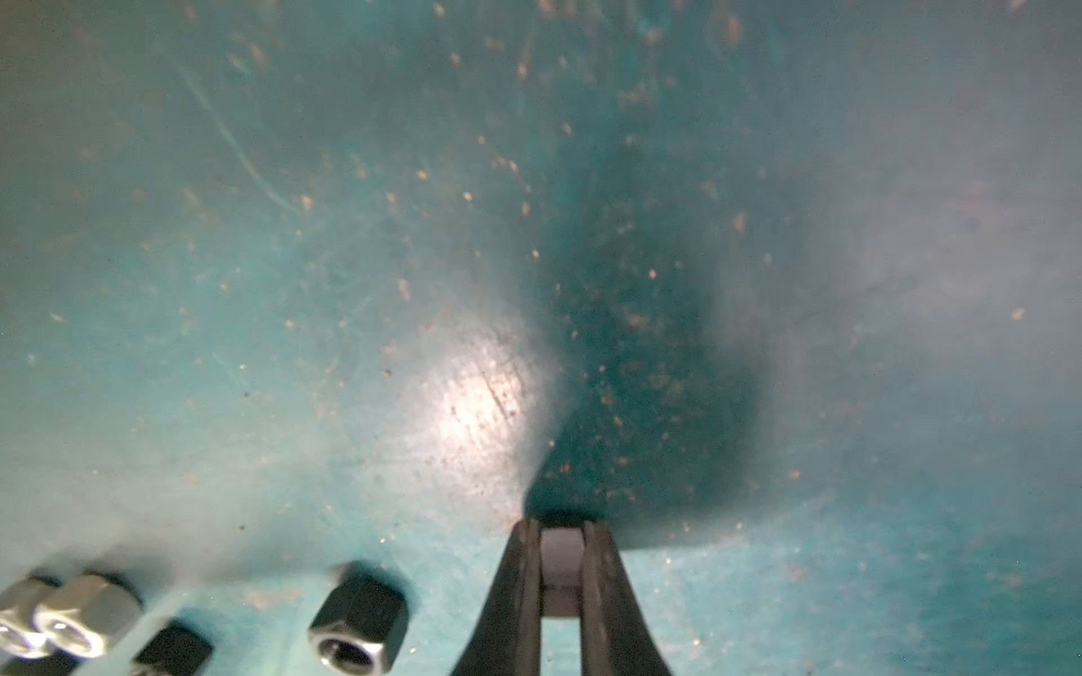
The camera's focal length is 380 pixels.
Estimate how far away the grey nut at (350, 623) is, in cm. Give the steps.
Physical size ≈ 2.5 cm
Edge pixels: (320, 609), (399, 647)
Size in the image = sqrt((399 - 320)^2 + (647 - 609)^2) = 88 px
Depth = focal length * physical size / size in the image = 380 * 2.5 / 88 = 10.8 cm
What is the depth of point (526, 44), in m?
0.060
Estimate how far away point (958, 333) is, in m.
0.067
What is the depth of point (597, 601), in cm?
6.8
